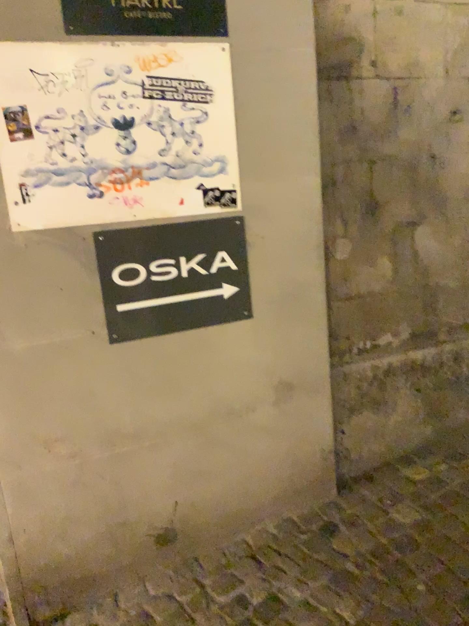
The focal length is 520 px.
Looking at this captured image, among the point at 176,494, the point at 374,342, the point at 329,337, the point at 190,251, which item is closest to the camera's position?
the point at 190,251

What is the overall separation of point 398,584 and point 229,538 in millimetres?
682

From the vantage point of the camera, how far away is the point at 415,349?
95.5 inches

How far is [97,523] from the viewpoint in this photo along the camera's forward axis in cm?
194

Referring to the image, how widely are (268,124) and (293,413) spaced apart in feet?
3.76

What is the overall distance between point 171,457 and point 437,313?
1.39 meters

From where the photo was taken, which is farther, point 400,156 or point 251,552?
point 400,156

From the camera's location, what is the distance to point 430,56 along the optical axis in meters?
2.19

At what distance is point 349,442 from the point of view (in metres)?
2.37

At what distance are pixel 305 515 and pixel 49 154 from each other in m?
1.74

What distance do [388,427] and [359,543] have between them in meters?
0.60

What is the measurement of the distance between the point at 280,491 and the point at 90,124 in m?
1.62

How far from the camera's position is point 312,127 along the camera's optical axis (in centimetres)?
196

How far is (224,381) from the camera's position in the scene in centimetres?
202

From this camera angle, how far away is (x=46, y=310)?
175 cm

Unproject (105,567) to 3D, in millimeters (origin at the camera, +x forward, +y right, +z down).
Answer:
(1986, -492, 999)

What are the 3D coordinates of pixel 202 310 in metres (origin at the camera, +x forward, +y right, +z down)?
(1.94, -0.11, 0.02)

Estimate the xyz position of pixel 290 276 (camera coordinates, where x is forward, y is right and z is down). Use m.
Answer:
(2.05, 0.23, -0.12)

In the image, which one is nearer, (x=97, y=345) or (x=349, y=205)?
(x=97, y=345)

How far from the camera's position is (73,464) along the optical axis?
1.87m

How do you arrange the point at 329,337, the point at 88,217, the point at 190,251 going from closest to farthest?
the point at 88,217
the point at 190,251
the point at 329,337

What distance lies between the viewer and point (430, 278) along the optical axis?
2395 millimetres

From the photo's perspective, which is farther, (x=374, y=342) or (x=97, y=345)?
(x=374, y=342)
